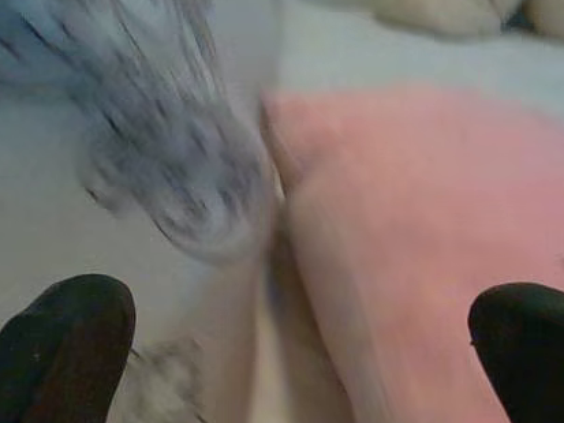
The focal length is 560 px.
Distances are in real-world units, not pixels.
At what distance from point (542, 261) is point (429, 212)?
0.055 meters

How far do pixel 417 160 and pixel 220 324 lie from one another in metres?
0.146

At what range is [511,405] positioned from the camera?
9.2cm

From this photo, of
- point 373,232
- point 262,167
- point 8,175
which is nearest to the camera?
point 8,175

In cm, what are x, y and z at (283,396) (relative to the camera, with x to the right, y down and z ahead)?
(0.1, 10.3, 30.4)

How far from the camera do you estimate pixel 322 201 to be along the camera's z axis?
0.308 meters

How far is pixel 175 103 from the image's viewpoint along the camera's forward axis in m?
0.222

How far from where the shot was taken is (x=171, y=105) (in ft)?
0.718

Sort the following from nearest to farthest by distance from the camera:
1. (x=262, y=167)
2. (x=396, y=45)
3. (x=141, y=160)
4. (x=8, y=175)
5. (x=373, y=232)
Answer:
(x=8, y=175), (x=141, y=160), (x=373, y=232), (x=262, y=167), (x=396, y=45)

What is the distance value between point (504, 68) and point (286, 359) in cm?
74.9

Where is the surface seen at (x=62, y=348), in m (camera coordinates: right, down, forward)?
(-0.029, 0.018, 0.071)

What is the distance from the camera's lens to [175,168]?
21.5 centimetres

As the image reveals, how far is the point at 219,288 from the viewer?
0.821 ft

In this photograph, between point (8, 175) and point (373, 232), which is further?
point (373, 232)

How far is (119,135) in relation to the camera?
180 millimetres

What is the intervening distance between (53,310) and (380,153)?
0.881ft

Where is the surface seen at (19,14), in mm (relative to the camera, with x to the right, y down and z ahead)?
(-67, -50, 144)

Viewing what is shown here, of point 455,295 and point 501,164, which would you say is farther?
point 501,164

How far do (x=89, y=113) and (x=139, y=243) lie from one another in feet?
0.154

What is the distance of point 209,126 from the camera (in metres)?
0.257

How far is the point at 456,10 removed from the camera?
99.9cm

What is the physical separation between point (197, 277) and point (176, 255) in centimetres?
2.0

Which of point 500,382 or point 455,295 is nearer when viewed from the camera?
point 500,382
